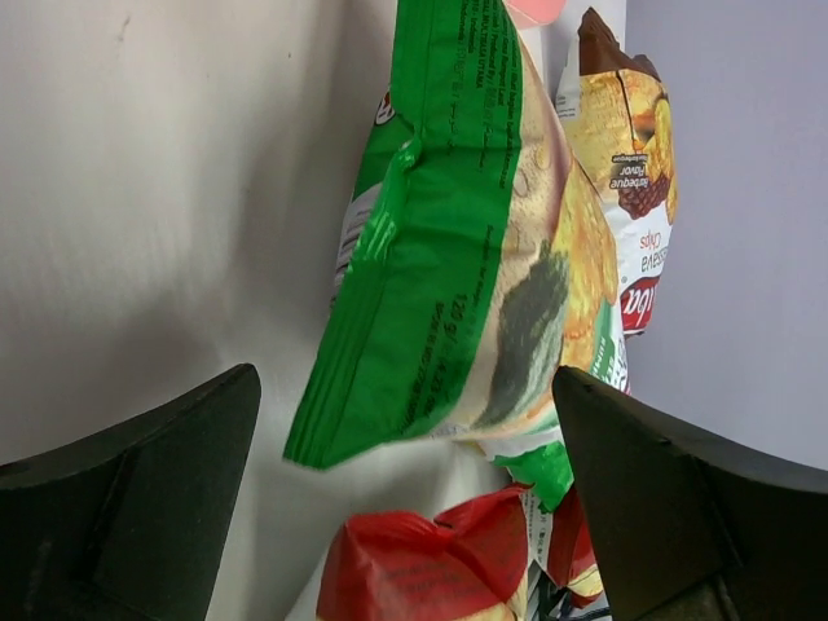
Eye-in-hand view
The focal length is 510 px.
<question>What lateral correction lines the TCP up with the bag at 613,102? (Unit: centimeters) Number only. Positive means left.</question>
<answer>-14</answer>
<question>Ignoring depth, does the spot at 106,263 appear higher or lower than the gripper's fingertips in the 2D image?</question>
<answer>higher</answer>
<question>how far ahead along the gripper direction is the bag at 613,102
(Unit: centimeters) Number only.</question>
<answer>27</answer>
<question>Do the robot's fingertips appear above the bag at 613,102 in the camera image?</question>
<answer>no</answer>
